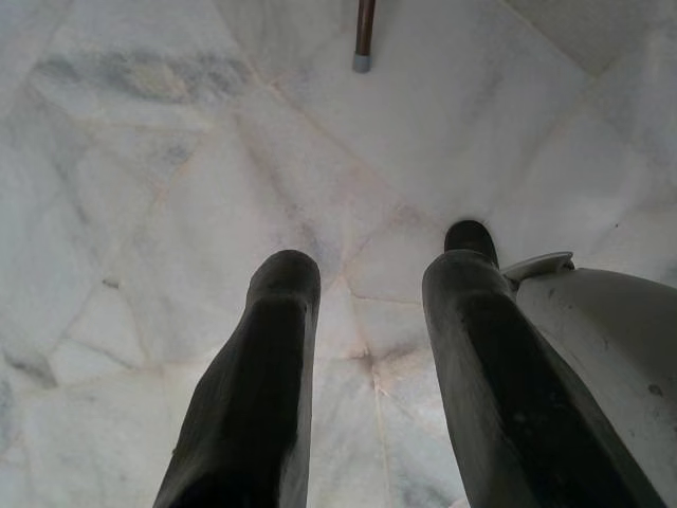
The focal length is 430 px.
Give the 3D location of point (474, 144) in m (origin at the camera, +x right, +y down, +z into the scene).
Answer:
(0.174, -0.141, 0.556)

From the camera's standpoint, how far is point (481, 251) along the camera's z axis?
0.551 m

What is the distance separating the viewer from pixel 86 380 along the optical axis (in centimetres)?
70.5

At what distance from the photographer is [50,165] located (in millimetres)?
673

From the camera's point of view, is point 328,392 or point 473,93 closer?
point 473,93

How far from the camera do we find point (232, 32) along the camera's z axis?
0.591 meters

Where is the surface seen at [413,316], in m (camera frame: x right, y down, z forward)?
(0.101, 0.086, 0.596)

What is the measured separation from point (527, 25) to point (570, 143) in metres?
0.155

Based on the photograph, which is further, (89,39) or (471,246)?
(89,39)

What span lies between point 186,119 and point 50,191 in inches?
10.26

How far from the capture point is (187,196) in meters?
0.630

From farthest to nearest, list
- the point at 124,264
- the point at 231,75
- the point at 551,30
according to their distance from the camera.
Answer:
the point at 124,264 → the point at 231,75 → the point at 551,30

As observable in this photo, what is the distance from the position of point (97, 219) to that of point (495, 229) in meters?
0.583

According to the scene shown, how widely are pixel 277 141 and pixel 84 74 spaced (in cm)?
31.9

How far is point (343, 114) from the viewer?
57.7 centimetres

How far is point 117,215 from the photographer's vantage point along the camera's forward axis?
657mm

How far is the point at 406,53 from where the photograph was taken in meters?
0.557

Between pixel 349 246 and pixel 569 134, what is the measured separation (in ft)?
1.025

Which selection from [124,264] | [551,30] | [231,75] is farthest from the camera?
[124,264]

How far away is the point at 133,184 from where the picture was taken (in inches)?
25.40

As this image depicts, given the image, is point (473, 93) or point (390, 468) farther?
point (390, 468)

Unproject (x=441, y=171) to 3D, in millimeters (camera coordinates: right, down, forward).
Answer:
(133, -108, 566)

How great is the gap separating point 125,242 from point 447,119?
0.502 m
